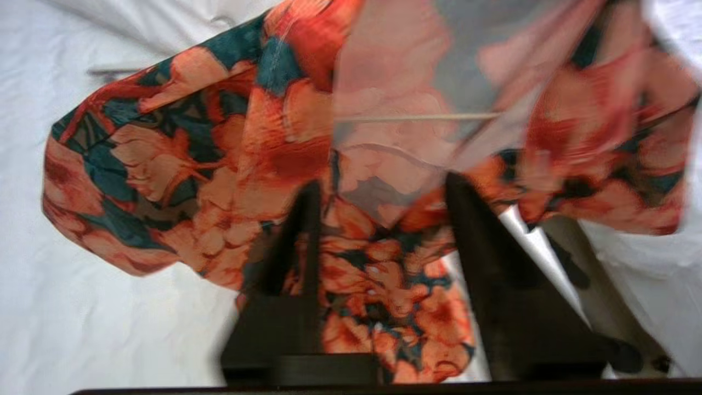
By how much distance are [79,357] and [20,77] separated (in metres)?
0.623

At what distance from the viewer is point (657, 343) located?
1.038m

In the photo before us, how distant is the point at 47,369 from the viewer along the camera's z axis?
1.647 ft

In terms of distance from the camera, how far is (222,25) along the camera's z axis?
0.799 meters

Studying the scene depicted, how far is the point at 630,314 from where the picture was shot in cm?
109.5

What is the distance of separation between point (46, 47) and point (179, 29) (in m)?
0.307

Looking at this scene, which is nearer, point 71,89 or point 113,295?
point 113,295

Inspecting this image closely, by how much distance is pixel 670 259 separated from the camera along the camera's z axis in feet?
3.098

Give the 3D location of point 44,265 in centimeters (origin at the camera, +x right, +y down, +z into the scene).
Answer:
(-50.3, 10.2, 57.5)

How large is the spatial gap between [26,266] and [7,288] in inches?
1.49

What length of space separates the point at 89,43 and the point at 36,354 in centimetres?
69.8

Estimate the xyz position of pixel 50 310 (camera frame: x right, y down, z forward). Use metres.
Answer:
(-0.465, 0.167, 0.543)

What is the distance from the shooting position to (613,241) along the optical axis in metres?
1.033

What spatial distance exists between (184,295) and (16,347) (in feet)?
0.745

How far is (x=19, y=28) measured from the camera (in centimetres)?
81.0

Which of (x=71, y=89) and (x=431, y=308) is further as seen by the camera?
(x=71, y=89)

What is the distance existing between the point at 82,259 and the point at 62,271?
3.1 centimetres

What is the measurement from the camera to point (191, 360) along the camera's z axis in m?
0.535

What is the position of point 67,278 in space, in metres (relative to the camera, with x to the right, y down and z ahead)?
(-0.464, 0.123, 0.572)

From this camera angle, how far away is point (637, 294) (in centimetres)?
106.0
